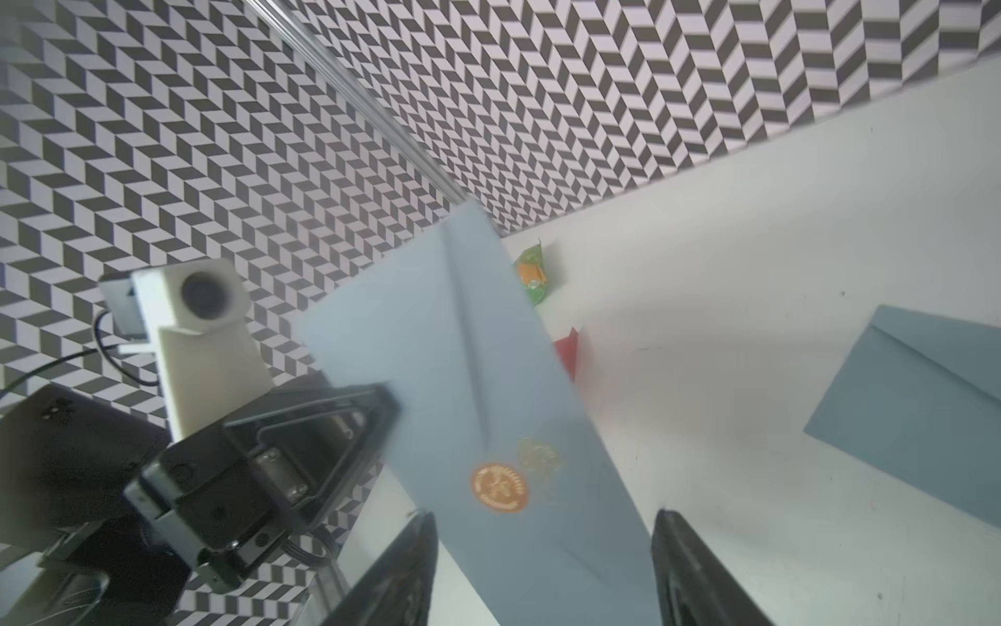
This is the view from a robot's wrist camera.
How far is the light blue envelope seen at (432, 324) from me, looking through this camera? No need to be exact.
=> Relative to the camera, the light blue envelope seen at (432, 324) sits at a depth of 0.14 metres.
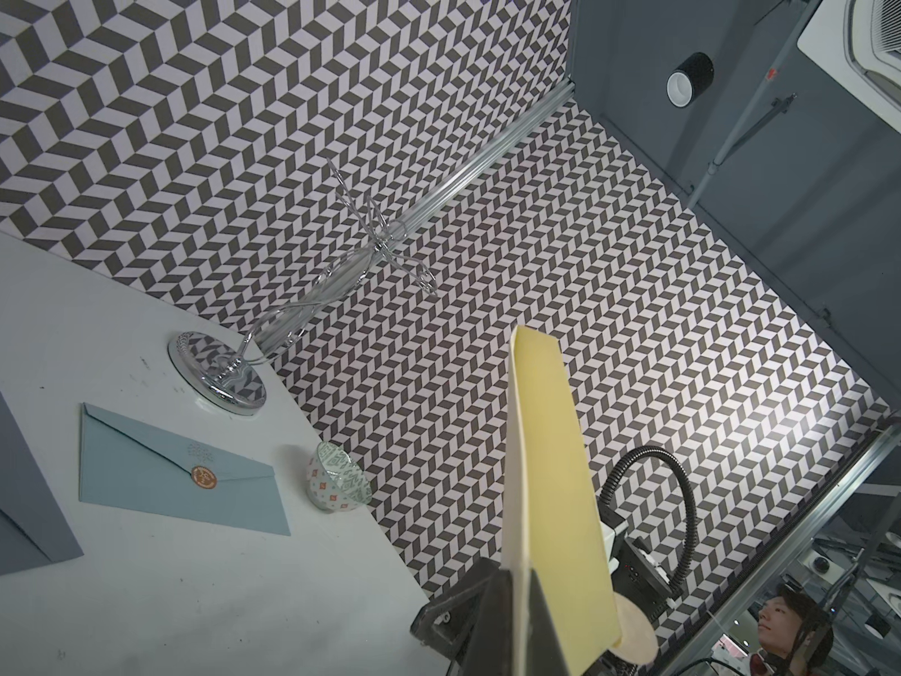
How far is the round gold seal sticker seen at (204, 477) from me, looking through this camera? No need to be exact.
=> Relative to the camera, the round gold seal sticker seen at (204, 477) sits at a depth of 0.43 metres.
